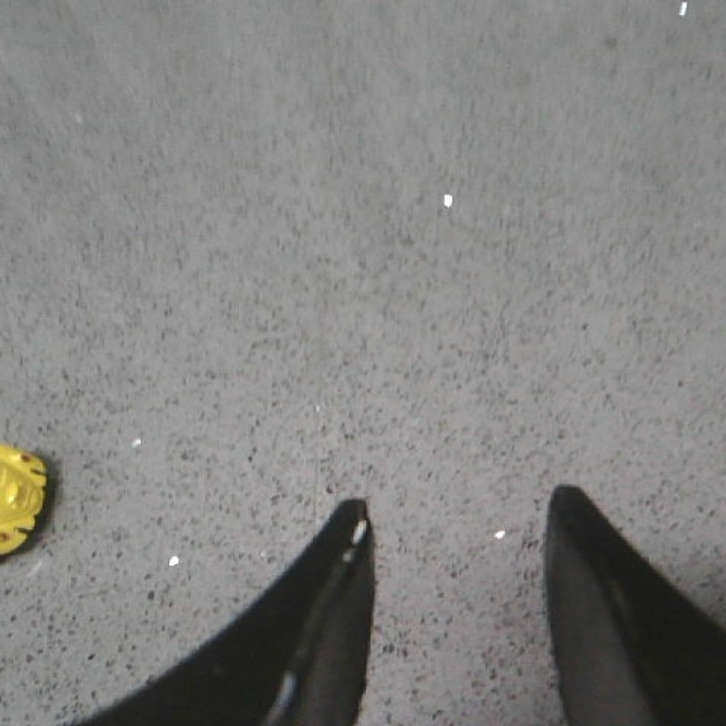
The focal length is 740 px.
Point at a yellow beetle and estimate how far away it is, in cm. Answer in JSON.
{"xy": [9, 472], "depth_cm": 29.8}
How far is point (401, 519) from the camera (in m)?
0.29
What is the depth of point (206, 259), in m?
0.38
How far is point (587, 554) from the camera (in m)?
0.09
